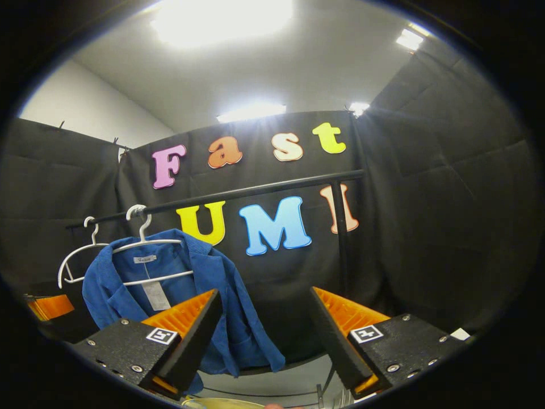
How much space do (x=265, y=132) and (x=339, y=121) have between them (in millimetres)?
565

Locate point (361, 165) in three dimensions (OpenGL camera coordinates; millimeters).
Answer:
(590, 293, -1088)

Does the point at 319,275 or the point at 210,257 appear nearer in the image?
the point at 210,257

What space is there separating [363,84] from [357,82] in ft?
0.49

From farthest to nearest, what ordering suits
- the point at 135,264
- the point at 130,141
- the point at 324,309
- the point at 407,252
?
1. the point at 130,141
2. the point at 407,252
3. the point at 135,264
4. the point at 324,309

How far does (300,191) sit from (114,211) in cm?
132.6

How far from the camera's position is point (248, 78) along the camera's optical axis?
2.04 m

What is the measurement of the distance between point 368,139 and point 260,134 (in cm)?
74.2

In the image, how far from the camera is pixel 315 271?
950 millimetres

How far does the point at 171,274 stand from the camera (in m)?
0.36

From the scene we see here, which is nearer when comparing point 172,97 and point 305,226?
point 305,226

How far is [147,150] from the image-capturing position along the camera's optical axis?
3.803ft

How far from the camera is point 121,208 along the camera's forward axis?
39.56 inches

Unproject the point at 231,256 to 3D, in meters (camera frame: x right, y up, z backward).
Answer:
(-0.231, -0.338, -0.993)

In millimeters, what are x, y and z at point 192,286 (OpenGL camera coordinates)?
(-199, -232, -382)

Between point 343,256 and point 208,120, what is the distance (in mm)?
3581

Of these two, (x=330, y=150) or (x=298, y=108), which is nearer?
(x=330, y=150)

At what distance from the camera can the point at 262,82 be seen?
2.17 m

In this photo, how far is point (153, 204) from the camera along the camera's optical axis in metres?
1.08

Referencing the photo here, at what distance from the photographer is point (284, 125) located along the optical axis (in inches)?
46.72

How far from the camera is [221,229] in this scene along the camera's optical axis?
1.06 m

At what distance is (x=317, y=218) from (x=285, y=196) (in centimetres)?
23.3

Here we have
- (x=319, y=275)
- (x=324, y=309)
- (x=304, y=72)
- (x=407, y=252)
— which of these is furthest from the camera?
(x=304, y=72)
